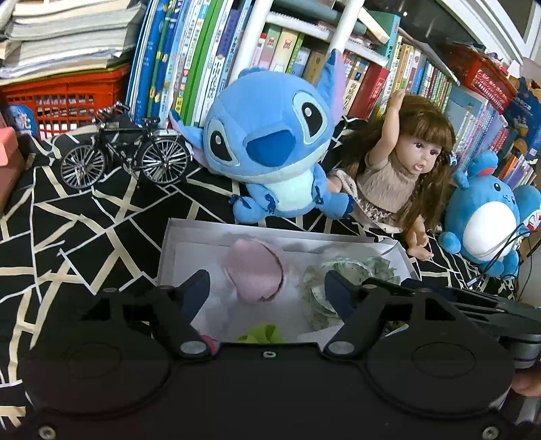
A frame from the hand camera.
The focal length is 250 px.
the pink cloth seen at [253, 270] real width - 4.7cm
